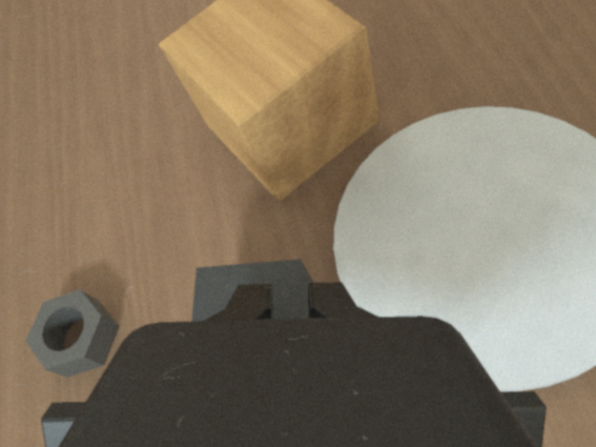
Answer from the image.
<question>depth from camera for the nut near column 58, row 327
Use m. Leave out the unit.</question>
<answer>0.207</answer>
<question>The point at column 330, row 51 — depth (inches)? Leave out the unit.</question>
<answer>7.0</answer>
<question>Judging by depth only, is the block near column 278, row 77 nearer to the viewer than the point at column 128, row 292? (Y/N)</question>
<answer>Y.</answer>
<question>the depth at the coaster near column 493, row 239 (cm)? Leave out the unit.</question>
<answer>18.8</answer>
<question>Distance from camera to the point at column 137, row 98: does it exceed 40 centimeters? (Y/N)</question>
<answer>N.</answer>
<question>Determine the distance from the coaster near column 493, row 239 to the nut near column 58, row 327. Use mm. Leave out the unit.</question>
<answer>158</answer>
